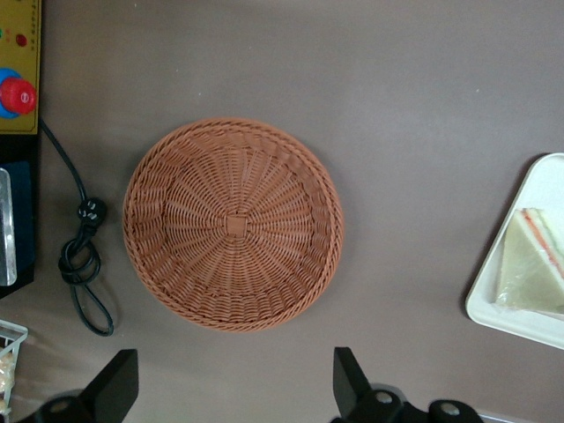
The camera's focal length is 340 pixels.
the spot at column 100, row 256 depth (from camera) ... 53.0cm
the spot at column 299, row 253 depth (from camera) ... 49.5cm
the spot at column 55, row 194 depth (from camera) ... 51.1cm
the spot at column 435, row 320 depth (from camera) ... 52.9cm
the spot at column 260, row 147 depth (from camera) ... 46.0cm
